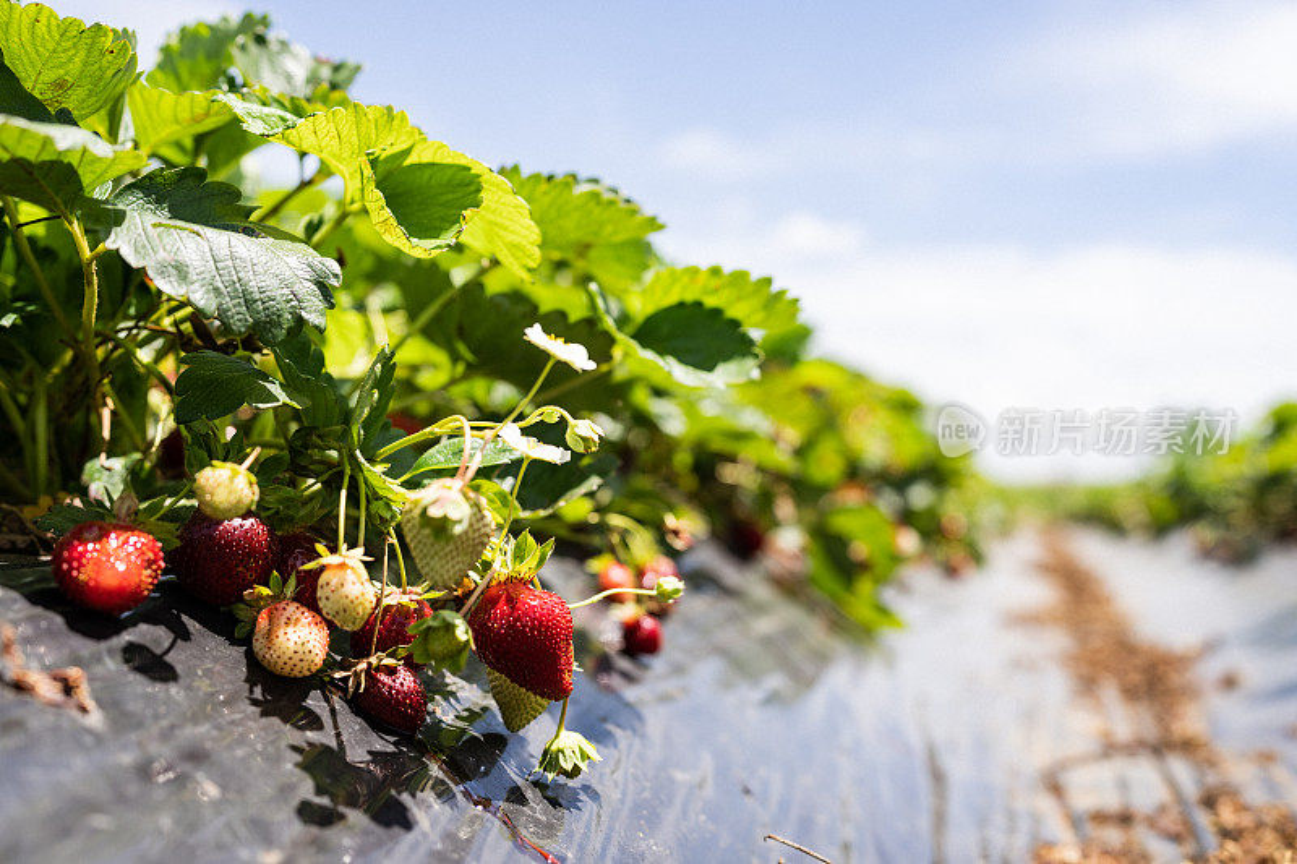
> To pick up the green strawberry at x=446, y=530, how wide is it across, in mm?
28 mm
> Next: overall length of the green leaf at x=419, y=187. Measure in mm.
85 mm
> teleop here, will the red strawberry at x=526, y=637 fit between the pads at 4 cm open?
Yep
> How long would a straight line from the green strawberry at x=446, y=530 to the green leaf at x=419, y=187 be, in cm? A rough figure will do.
12 cm
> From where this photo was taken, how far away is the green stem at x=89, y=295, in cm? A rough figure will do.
32 cm
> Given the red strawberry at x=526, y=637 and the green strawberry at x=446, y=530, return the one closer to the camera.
The green strawberry
